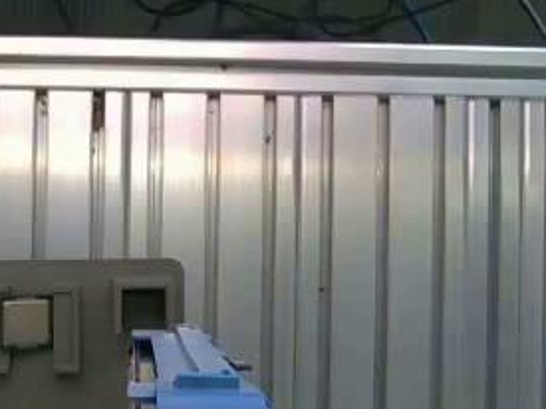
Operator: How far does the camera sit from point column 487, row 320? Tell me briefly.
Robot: Around 22.9 inches.
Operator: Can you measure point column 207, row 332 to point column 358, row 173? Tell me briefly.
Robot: Roughly 6.0 inches in a straight line.
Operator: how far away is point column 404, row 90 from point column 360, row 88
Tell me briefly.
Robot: roughly 1.2 inches
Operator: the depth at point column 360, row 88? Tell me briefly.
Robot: About 22.6 inches from the camera.
